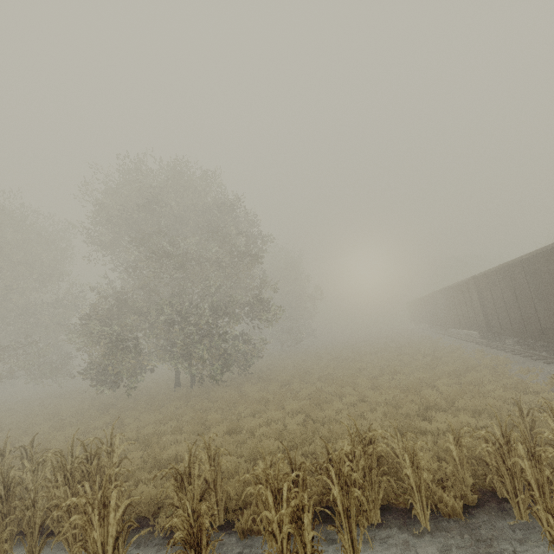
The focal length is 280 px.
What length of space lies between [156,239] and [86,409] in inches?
454

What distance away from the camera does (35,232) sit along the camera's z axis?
2592 cm

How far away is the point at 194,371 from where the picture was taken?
59.5ft

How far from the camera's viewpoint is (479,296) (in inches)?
699

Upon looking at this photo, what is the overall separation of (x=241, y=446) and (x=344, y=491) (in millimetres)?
5025

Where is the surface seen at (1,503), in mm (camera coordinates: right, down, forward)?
(-5921, 4862, 5949)

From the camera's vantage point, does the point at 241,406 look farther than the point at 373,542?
Yes

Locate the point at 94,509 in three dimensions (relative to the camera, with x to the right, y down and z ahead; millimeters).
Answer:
(-2870, 3661, 4363)

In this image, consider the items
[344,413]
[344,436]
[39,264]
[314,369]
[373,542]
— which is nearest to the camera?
[373,542]

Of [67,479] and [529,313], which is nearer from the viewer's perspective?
[67,479]

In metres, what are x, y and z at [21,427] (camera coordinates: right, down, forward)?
(-14.03, 8.24, 15.20)

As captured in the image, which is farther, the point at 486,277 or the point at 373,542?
the point at 486,277

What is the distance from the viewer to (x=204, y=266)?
738 inches

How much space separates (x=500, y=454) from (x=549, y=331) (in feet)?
29.5

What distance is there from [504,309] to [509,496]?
472 inches

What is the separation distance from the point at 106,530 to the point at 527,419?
8.95 meters

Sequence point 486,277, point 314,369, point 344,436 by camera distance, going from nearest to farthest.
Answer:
point 344,436 < point 486,277 < point 314,369

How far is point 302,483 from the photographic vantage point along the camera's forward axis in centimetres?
500

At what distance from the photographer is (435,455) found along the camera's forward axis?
6852mm

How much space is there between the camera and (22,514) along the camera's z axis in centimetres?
557

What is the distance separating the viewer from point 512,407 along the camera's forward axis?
8781 millimetres
